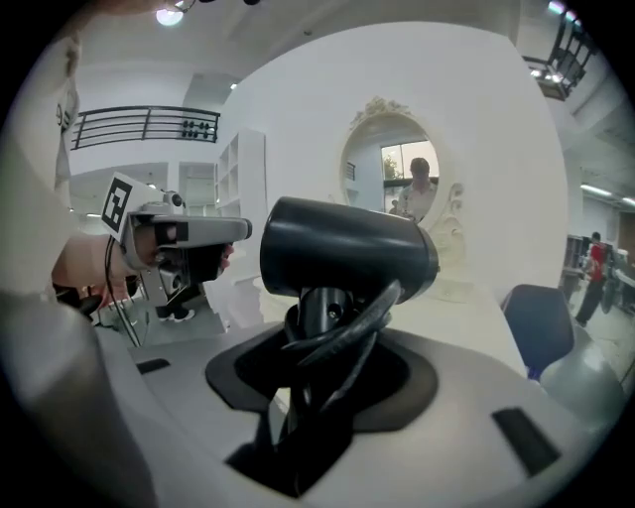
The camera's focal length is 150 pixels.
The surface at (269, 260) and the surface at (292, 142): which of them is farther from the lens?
The surface at (292, 142).

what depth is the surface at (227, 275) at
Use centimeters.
About 116.3 centimetres.

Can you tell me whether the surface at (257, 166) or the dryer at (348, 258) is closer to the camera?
The dryer at (348, 258).

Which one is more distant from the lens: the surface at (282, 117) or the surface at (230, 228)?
The surface at (282, 117).

